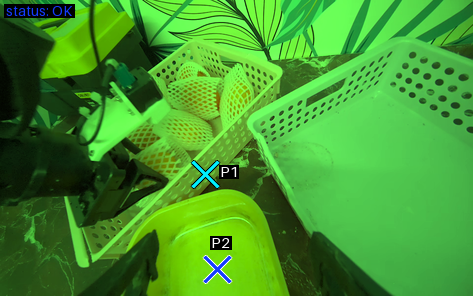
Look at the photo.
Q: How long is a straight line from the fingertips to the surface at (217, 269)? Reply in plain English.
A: Distance from the claw tips to the surface at (217, 269) is estimated at 15.3 centimetres.
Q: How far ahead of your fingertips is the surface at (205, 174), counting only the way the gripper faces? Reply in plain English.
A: The forward distance from the fingertips along the gripper's axis to the surface at (205, 174) is 14.6 centimetres.
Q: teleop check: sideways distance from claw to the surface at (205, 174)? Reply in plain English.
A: For the fingers to line up with the surface at (205, 174), the hand should shift 4.3 centimetres left.
